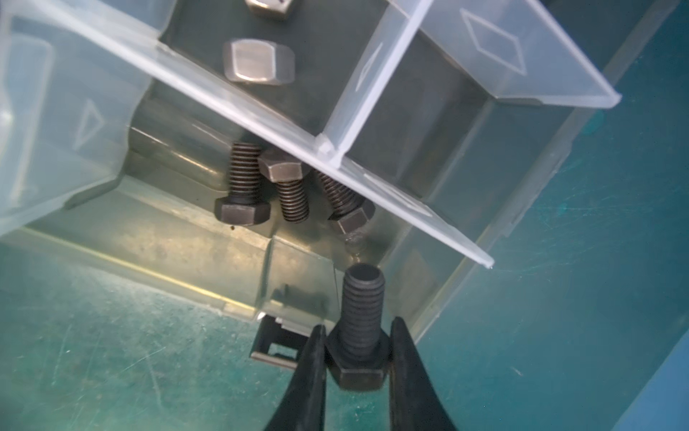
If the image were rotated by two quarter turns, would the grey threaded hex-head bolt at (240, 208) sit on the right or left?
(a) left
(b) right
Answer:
b
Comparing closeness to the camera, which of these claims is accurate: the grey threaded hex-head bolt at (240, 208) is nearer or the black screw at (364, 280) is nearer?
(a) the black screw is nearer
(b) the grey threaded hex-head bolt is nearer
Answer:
a
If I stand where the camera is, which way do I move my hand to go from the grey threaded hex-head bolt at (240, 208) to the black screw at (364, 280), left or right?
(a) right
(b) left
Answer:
a
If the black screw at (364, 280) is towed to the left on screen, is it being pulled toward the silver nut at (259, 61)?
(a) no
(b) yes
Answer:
b
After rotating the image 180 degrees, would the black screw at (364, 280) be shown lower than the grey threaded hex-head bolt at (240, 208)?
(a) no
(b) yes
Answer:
a
